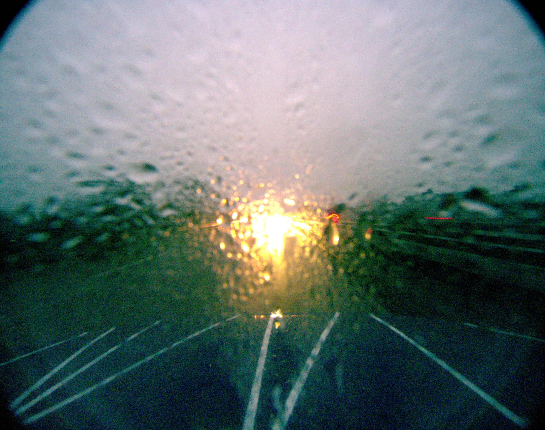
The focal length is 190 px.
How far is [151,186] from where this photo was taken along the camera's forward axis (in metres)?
50.2

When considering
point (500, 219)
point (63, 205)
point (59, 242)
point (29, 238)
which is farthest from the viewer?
point (63, 205)

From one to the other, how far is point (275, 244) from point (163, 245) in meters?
6.97

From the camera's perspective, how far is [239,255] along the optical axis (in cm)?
811

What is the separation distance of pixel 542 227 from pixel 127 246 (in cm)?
2386

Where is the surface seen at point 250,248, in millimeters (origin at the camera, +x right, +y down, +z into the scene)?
(-1170, 1604, 9766)

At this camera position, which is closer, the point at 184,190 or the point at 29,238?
the point at 29,238

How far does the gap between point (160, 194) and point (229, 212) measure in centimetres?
1785

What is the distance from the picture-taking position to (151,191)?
165ft

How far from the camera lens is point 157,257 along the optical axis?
26.9 feet

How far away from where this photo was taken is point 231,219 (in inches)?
1828

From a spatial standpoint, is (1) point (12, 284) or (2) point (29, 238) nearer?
(1) point (12, 284)

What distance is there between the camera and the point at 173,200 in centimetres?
4740

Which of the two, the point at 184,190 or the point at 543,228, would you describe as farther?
the point at 184,190

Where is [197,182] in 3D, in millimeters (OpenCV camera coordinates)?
(-16354, -7459, 40892)

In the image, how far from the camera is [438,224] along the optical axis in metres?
11.6

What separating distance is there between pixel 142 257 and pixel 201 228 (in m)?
15.1

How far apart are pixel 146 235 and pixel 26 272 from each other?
674cm

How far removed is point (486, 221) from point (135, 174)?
3170cm

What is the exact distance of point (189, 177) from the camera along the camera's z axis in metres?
43.2

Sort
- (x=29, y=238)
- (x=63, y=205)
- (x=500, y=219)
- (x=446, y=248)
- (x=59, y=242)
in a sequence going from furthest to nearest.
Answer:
(x=63, y=205) → (x=500, y=219) → (x=59, y=242) → (x=29, y=238) → (x=446, y=248)

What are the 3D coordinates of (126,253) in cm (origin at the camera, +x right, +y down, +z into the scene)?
(-741, 183, 967)

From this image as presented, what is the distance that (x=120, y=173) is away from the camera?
2254 centimetres
